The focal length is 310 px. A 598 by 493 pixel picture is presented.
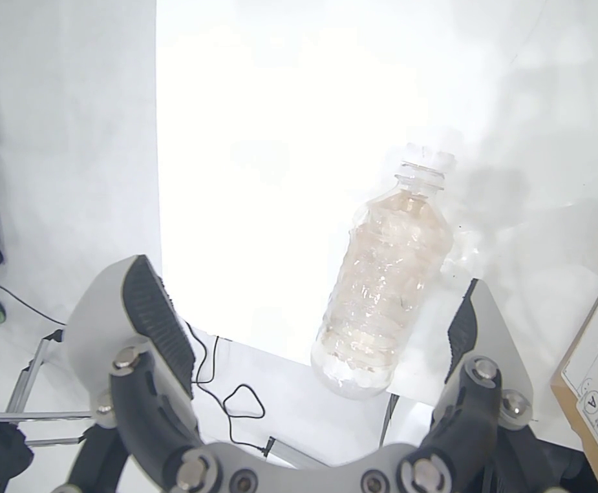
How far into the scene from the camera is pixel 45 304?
1.484m

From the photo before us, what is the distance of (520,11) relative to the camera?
0.587 ft

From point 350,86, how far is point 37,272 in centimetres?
177.7

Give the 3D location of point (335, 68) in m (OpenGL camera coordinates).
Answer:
(0.026, 0.127, -0.224)

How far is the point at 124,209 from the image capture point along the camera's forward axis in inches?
45.11

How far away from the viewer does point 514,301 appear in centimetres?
22.1

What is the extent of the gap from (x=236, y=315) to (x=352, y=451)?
1.041 m

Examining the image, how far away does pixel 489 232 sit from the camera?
0.708ft

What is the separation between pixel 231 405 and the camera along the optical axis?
120.6cm

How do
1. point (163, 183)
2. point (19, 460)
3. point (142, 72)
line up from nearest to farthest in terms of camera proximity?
point (163, 183) < point (142, 72) < point (19, 460)

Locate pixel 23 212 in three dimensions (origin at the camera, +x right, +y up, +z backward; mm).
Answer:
(-1221, 151, -1367)

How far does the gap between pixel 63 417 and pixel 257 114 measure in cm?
154.0

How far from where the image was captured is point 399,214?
0.234 metres

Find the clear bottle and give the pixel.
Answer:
(386, 303)

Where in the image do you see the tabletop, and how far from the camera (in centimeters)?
(297, 84), 23.6 centimeters

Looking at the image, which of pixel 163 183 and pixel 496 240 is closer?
pixel 496 240

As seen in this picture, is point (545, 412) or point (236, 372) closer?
point (545, 412)

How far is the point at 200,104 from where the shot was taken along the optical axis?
26.8 cm

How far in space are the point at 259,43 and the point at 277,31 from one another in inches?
0.63
